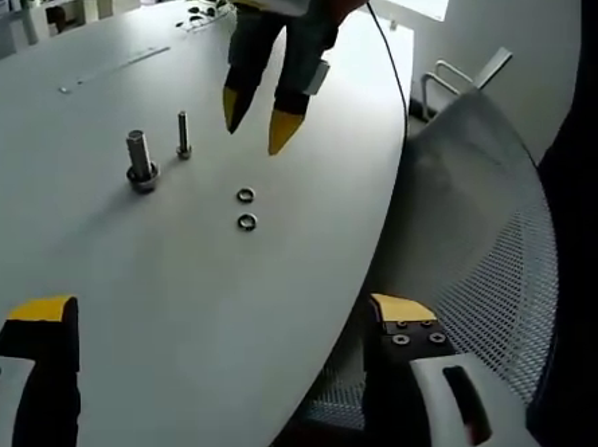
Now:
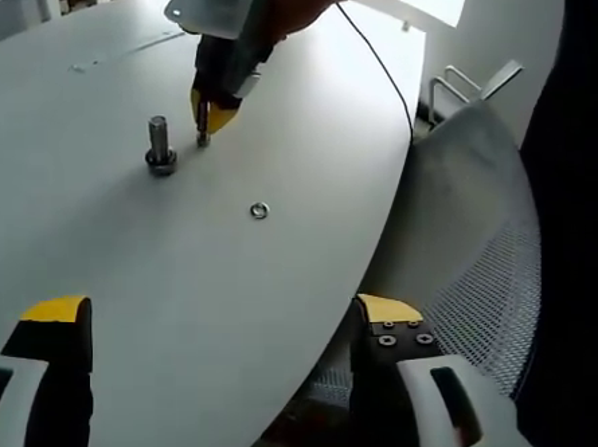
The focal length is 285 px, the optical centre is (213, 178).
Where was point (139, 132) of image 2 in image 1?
[121, 148]
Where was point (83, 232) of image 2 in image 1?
[69, 252]
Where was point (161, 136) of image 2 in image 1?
[140, 151]
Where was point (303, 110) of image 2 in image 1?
hidden
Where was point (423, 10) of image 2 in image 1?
[410, 7]
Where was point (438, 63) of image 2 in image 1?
[428, 59]
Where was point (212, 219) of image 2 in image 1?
[200, 232]
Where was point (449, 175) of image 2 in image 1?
[447, 168]
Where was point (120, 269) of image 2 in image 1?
[105, 288]
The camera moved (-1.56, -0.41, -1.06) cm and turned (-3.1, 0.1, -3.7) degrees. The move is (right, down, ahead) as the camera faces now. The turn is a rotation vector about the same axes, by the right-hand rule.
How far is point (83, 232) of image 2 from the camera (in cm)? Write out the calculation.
Same point in image 1: (69, 252)
Lens distortion: too large to triangulate
Depth ≈ 26.1 cm
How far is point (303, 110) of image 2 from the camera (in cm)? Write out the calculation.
Same point in image 1: hidden, so can't triangulate
Depth ≈ 43.6 cm
